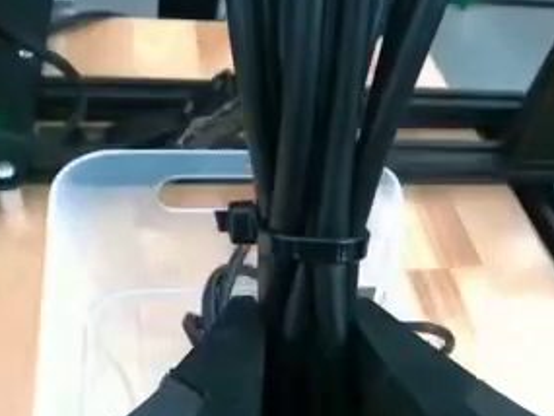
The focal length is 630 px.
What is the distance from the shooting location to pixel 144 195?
0.845 feet

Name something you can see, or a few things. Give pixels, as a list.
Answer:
- tray (78, 253)

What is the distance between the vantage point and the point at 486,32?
6.795ft

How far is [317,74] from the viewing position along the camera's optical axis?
8.3cm

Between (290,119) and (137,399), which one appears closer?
(290,119)

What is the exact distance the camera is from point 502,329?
0.320 meters

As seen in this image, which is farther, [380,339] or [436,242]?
[436,242]

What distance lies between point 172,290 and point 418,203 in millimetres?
159

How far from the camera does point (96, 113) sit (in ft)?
1.169

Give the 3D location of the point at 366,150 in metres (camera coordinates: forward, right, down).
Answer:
(0.088, 0.012, -0.008)

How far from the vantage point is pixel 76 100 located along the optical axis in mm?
352

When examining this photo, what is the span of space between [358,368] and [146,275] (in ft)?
0.751

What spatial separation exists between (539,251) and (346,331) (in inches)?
12.05

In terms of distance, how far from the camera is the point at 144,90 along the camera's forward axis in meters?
0.373

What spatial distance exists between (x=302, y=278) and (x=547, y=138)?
0.332 metres

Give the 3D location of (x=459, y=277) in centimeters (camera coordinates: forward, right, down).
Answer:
(34.0, 9.7, 3.7)

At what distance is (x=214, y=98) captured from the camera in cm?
31.6

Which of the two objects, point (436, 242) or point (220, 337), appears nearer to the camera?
point (220, 337)
